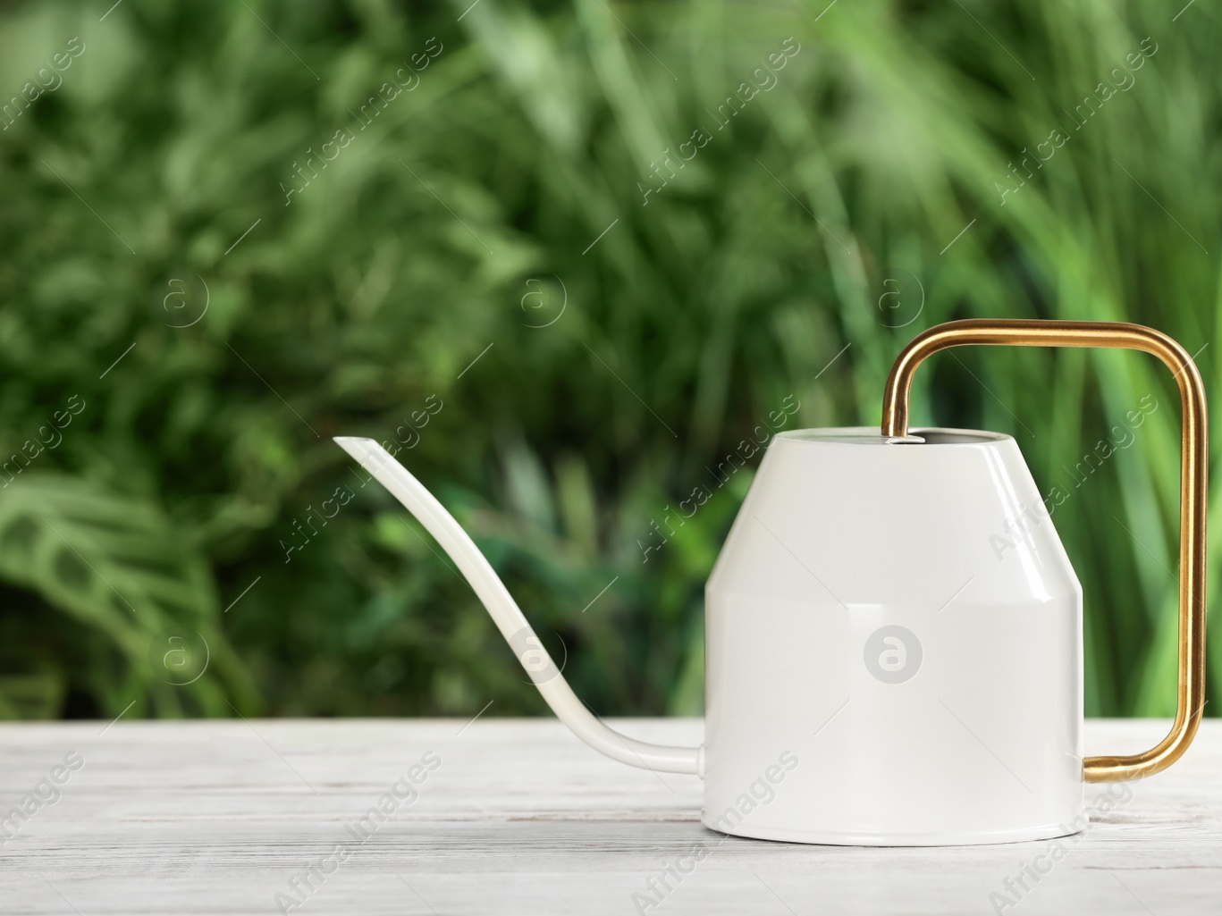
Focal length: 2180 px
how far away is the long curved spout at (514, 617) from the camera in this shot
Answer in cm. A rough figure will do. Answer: approx. 77 cm
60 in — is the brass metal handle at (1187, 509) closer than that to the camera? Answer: yes
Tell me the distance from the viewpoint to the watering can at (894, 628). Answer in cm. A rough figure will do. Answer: approx. 71 cm
